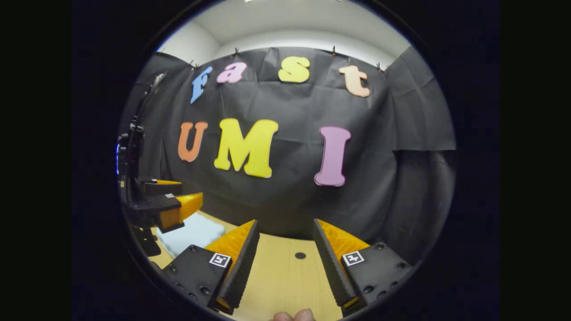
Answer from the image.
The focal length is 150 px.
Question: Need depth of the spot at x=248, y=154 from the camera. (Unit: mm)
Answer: Approximately 734 mm.

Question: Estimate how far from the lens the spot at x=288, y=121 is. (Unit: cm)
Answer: Approximately 68.0 cm.

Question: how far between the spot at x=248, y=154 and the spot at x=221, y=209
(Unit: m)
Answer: Approximately 0.420 m.

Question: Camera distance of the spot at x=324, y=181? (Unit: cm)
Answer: Approximately 68.4 cm.

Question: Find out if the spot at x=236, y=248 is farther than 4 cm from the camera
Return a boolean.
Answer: True

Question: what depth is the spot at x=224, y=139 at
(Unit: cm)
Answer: Approximately 72.8 cm.

